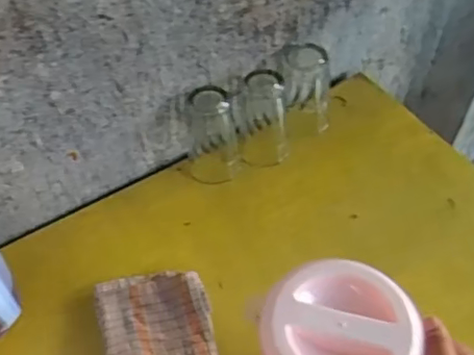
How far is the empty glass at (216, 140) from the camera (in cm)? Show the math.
Edge pixels: (209, 85), (216, 183)
Actual size ≈ 13.8 cm
Size in pixels = √((216 - 209)² + (183 - 85)²) = 98 px
Focal length ≈ 590 px
Distance from the camera = focal length · actual size / size in pixels = 590 · 13.8 / 98 = 83.1 cm
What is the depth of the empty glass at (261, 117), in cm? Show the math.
Edge pixels: (264, 69), (264, 166)
Actual size ≈ 13.9 cm
Size in pixels = 166 - 69 = 97 px
Distance from the camera = focal length · actual size / size in pixels = 590 · 13.9 / 97 = 84.5 cm
